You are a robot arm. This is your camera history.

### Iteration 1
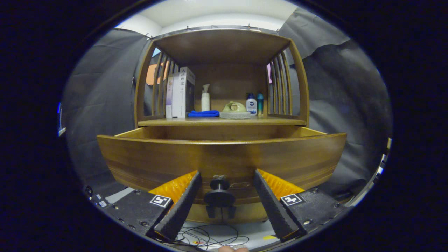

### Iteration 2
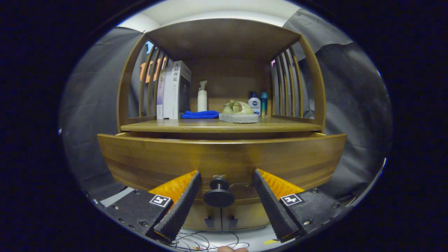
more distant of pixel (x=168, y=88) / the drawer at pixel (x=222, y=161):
Pixel (x=168, y=88).
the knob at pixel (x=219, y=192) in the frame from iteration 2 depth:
3.9 in.
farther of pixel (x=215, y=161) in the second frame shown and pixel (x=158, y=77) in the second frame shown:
Pixel (x=158, y=77) in the second frame shown.
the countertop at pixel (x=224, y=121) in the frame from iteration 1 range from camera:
11.4 in.
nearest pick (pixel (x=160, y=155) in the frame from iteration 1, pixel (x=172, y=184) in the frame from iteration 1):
Pixel (x=172, y=184) in the frame from iteration 1.
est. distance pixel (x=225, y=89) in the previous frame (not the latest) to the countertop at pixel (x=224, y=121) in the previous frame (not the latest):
15.6 in.
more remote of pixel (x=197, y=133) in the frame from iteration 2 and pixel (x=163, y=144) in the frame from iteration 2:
Pixel (x=197, y=133) in the frame from iteration 2.
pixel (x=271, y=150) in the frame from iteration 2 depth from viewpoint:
5.5 in.
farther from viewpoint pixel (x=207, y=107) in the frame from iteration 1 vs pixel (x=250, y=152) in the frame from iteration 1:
Pixel (x=207, y=107) in the frame from iteration 1.
